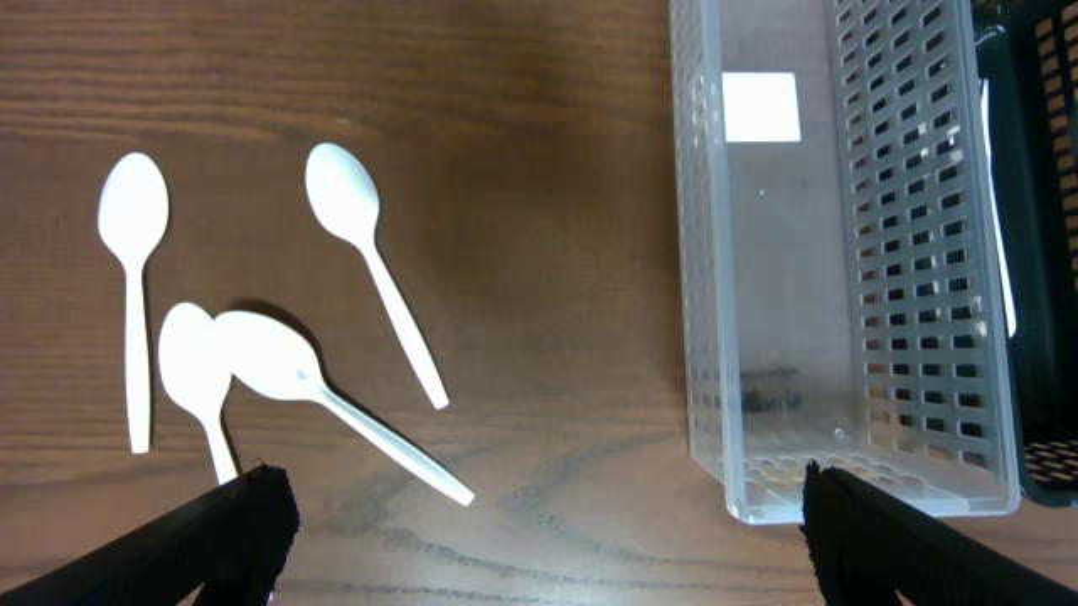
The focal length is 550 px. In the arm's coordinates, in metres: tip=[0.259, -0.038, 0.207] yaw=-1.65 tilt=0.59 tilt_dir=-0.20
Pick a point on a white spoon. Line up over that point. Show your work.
White spoon: pixel (132, 212)
Going straight down, the gripper lands at: (510, 411)
Error right in the image ~ -0.215 m
Error up in the image ~ 0.110 m
Image right, in the arm's axes = (cos(yaw), sin(yaw)) = (cos(-1.65), sin(-1.65)) = (-0.079, -0.997)
Image up, in the arm's axes = (-sin(yaw), cos(yaw)) = (0.997, -0.079)
Move = error right * image right + error up * image up = -0.215 * (-0.079, -0.997) + 0.110 * (0.997, -0.079) = (0.127, 0.206) m
Goal = tip + move = (0.259, -0.038) + (0.127, 0.206) = (0.386, 0.168) m
Distance to move = sqrt(0.127**2 + 0.206**2) = 0.242 m
Lined up before moving (within 0.02 m)? 0.242 >= 0.02, so no
